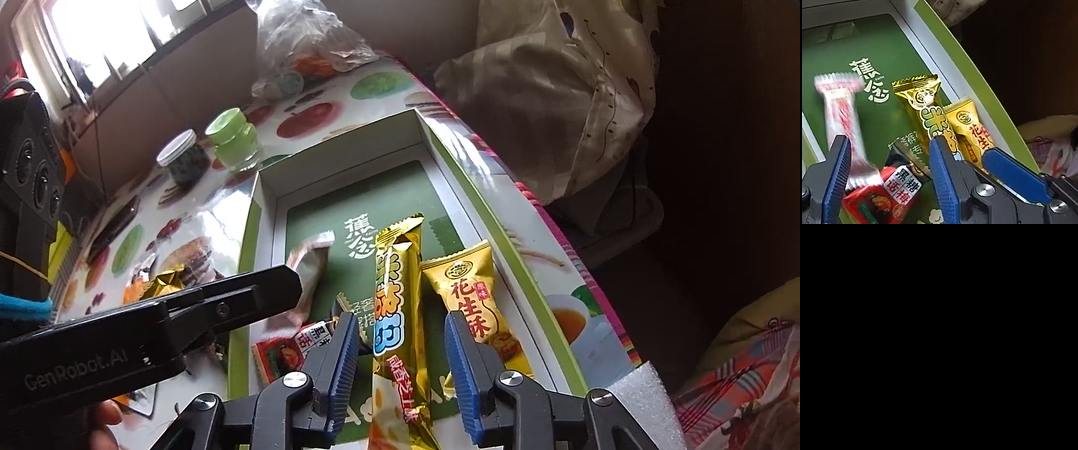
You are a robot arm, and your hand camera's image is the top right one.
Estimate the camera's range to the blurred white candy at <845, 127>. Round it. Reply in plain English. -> It's roughly 6 inches from the lens.
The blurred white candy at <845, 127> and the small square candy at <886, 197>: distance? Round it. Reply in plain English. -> ~2 inches
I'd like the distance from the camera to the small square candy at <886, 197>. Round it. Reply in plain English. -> That's 6 inches.
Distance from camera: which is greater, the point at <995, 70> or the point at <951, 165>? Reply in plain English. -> Looks like the point at <995, 70>.
